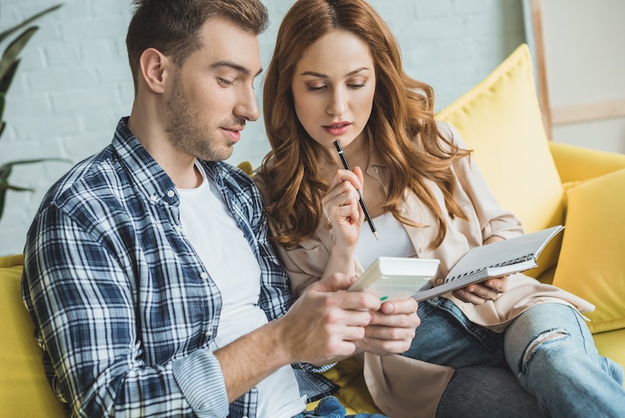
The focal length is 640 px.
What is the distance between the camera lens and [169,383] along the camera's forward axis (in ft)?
3.39

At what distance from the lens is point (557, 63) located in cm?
290

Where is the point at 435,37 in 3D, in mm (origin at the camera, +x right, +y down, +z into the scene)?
(541, -752, 2809)

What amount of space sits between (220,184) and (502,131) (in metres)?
0.87

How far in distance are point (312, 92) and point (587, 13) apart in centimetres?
193

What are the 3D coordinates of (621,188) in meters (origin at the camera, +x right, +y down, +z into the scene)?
(0.81, -0.05, 1.67)

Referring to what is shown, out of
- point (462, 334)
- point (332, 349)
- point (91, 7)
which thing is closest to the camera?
point (332, 349)

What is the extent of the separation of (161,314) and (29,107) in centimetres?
197

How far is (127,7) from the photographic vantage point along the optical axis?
8.86ft

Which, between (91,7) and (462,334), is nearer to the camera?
(462,334)

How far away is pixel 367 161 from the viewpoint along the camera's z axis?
161 centimetres

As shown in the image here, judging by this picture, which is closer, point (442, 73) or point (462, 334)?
point (462, 334)

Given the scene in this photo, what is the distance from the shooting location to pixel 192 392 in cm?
102

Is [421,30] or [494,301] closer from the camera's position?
[494,301]

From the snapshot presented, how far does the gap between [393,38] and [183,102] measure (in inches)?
22.0

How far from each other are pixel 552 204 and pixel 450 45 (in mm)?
1203

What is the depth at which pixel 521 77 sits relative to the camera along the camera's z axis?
192 centimetres

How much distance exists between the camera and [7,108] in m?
2.74

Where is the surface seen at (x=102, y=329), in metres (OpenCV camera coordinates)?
(-0.34, 0.20, 1.03)

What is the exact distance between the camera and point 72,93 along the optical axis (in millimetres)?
2744

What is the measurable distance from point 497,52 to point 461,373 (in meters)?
1.85

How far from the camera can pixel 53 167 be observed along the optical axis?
110 inches

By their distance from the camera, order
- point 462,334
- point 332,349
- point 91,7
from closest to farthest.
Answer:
point 332,349, point 462,334, point 91,7
